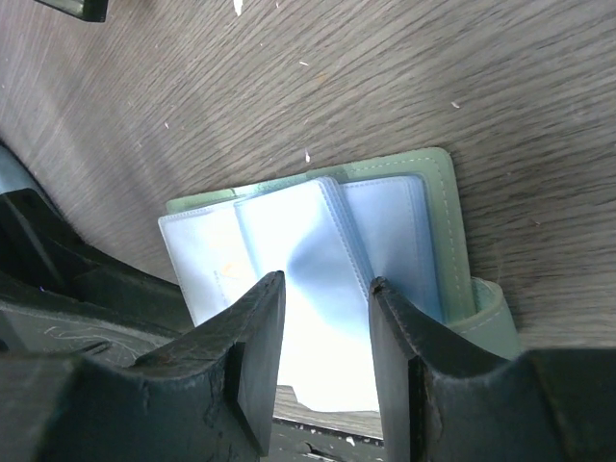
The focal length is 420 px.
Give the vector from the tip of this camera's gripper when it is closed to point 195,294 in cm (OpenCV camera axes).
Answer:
(-6.3, 1.2, 6.3)

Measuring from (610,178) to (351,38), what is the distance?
8.3cm

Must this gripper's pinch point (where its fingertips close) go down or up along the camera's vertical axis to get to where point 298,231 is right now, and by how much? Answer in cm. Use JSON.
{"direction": "up", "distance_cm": 2.0}

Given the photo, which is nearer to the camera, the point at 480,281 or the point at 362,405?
the point at 480,281

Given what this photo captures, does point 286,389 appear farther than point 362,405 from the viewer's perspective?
Yes

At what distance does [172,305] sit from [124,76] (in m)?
0.124

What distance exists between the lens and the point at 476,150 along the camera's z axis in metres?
0.113

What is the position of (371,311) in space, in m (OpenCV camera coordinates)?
(0.020, 0.025, 0.130)

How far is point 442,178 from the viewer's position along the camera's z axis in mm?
120

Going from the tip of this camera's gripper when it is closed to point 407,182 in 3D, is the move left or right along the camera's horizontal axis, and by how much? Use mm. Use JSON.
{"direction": "right", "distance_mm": 24}

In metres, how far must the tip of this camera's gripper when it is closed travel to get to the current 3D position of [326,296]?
0.008

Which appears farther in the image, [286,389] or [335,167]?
[286,389]

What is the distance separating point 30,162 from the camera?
0.382 meters

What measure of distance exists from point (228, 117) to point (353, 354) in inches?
4.36

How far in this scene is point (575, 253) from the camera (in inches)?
4.10

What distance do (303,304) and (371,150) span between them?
6.6 cm

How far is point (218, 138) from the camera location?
19.0cm

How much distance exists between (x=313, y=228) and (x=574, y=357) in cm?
11.9

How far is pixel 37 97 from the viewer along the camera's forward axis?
319 mm

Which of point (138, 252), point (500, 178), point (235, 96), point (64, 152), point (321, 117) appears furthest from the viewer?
point (64, 152)

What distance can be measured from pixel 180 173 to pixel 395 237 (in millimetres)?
134

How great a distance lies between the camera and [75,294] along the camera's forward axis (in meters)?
0.216

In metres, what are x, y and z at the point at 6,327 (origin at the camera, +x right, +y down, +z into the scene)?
(-0.124, 0.040, 0.178)

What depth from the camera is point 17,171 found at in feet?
1.265

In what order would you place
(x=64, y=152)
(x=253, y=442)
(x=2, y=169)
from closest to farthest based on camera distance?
(x=253, y=442), (x=64, y=152), (x=2, y=169)

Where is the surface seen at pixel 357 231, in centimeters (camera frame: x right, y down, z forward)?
(1.7, 0.0, 14.0)

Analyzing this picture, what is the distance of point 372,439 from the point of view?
0.189 m
